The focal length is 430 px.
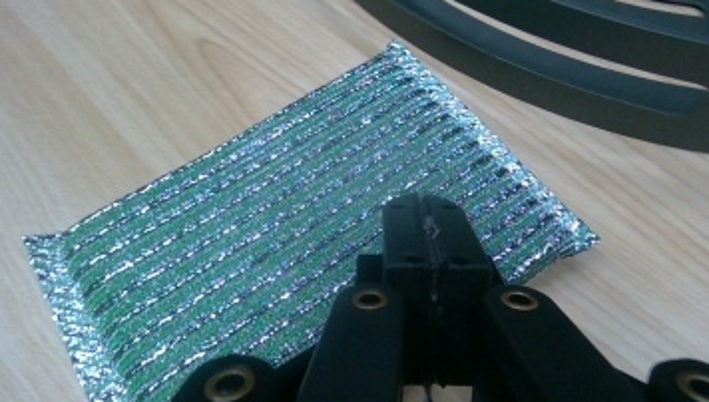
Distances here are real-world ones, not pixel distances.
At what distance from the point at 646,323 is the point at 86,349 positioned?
14.7 centimetres

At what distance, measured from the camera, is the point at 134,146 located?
0.503 feet

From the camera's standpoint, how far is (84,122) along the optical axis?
0.522ft

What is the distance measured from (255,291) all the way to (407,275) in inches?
1.69

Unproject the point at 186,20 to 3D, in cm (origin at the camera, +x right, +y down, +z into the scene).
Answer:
(-6.9, -7.4, 18.3)

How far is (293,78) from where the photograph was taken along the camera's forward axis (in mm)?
165

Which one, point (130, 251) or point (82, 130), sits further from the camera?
point (82, 130)

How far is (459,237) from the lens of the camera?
8.6cm

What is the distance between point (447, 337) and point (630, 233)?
86mm

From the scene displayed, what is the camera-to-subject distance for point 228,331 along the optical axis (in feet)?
0.321

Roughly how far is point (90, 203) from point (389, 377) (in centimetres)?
12.7

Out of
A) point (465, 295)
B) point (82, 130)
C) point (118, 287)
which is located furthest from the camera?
point (82, 130)

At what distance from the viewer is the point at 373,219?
0.385 feet

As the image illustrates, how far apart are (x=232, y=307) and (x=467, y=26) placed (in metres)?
0.124

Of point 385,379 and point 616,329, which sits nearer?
point 385,379

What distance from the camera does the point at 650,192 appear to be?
5.31 inches

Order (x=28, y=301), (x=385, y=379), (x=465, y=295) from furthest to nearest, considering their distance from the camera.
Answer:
(x=28, y=301)
(x=465, y=295)
(x=385, y=379)

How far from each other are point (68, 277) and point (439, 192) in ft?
0.347

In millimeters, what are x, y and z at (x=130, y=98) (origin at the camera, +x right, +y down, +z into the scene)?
(-82, -38, 164)

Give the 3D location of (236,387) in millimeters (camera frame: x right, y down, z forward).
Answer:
(-16, 25, 59)

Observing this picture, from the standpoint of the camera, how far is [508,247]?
4.12 inches

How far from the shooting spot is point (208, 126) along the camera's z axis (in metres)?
0.156

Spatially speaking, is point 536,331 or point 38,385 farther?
point 38,385
